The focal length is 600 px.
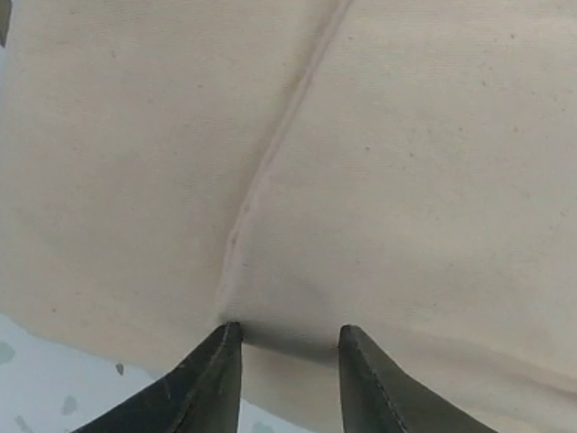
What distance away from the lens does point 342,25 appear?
148 millimetres

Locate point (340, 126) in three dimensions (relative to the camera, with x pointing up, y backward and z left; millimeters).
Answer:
(23, -156, -13)

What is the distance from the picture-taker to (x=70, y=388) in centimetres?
22.9

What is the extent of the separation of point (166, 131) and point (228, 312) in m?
0.055

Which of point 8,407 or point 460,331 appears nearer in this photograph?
point 460,331

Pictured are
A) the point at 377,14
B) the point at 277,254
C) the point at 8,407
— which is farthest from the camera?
the point at 8,407

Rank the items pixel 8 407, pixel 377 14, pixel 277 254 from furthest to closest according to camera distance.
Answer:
1. pixel 8 407
2. pixel 277 254
3. pixel 377 14

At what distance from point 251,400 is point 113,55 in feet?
0.373

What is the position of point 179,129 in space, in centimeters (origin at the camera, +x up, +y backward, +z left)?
(2.3, -16.7, 3.0)

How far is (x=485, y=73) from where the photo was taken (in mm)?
154

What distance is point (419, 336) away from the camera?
0.180m

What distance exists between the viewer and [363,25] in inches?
5.82

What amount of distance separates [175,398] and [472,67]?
11.1 cm

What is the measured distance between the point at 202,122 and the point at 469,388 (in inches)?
4.61

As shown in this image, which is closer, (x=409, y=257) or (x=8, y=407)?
(x=409, y=257)

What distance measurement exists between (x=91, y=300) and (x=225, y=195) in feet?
0.181

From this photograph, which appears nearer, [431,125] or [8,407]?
[431,125]

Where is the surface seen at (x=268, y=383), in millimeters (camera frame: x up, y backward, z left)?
(-54, -189, 7)

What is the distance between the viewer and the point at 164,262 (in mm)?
175

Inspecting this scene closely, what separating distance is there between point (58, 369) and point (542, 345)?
17.5 centimetres

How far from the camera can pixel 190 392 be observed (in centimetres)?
9.5

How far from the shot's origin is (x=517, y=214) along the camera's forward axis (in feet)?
0.559

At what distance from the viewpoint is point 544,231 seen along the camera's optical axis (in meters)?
0.174
